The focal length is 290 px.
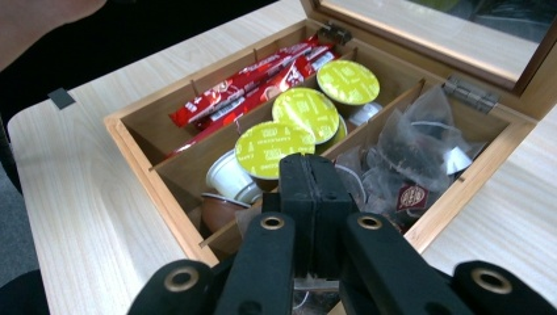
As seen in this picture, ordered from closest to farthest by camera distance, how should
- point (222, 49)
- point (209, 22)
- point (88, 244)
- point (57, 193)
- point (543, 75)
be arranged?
point (543, 75), point (88, 244), point (57, 193), point (222, 49), point (209, 22)

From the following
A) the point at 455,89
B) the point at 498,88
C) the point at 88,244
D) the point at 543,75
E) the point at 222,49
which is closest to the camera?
the point at 543,75

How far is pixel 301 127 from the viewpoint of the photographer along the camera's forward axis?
0.204 m

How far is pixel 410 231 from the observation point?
0.152 metres

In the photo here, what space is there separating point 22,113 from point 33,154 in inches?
3.58

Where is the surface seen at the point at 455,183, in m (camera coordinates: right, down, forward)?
(0.105, 0.015, 0.168)

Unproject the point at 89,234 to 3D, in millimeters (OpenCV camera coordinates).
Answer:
(-165, 68, 249)

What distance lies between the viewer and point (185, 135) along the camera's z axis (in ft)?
0.910

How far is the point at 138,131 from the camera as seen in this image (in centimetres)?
24.4

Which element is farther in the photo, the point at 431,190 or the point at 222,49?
the point at 222,49

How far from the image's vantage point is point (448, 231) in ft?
0.746

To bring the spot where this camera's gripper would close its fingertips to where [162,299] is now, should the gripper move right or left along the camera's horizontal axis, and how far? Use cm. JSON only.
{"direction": "left", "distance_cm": 3.0}

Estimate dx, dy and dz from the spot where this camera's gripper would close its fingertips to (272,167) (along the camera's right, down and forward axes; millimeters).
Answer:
(-12, 0, 65)

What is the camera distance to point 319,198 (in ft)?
0.271

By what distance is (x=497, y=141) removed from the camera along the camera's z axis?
0.611 feet

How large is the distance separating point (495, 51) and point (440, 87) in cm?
3.7

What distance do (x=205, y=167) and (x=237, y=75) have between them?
84 mm

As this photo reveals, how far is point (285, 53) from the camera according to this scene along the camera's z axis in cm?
26.3

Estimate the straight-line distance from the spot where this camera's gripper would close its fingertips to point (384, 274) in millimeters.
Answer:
61

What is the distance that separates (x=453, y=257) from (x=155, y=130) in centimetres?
26.5

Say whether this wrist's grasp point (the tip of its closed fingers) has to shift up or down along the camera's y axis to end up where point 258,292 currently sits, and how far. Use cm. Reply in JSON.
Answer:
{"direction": "down", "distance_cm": 1.7}

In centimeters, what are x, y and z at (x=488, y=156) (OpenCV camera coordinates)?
(13.3, 0.0, 17.9)

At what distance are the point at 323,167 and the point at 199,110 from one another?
0.142m

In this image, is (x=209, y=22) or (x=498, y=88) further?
(x=209, y=22)

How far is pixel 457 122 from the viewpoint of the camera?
224 millimetres

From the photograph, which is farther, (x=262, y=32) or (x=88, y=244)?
(x=262, y=32)

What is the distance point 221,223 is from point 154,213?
0.103m
